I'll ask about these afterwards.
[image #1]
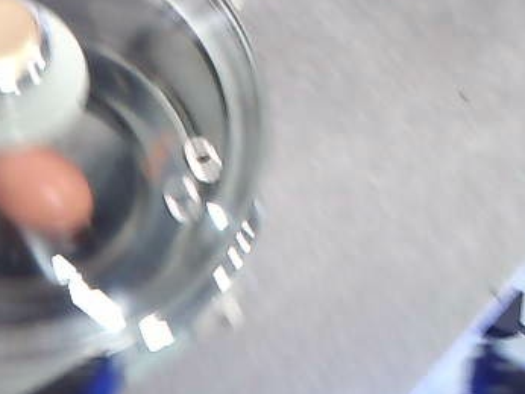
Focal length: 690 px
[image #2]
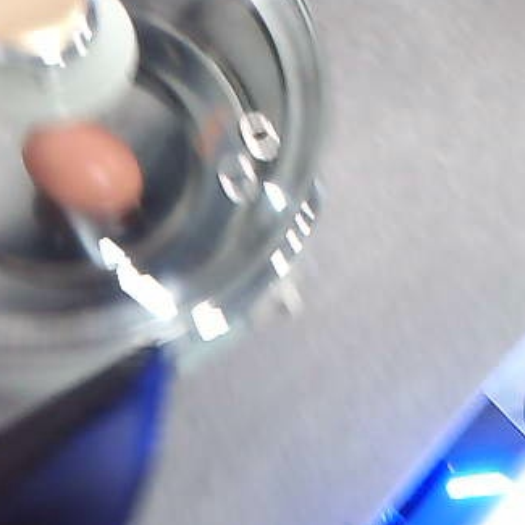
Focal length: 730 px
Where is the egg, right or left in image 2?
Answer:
left
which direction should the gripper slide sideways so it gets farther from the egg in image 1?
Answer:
right
